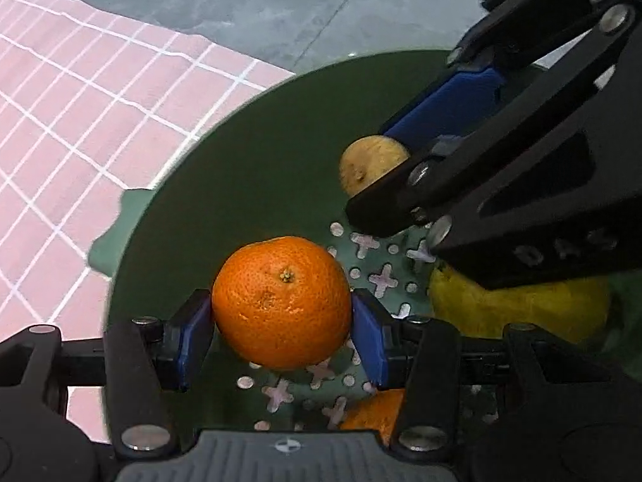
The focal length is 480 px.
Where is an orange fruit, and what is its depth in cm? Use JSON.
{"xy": [282, 295], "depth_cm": 12.2}
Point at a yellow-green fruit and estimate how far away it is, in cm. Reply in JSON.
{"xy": [574, 309], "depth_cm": 11.9}
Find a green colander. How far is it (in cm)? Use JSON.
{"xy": [260, 178], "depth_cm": 15.4}
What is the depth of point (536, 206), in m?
0.07
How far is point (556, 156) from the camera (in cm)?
6.7
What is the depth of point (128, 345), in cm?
8.9
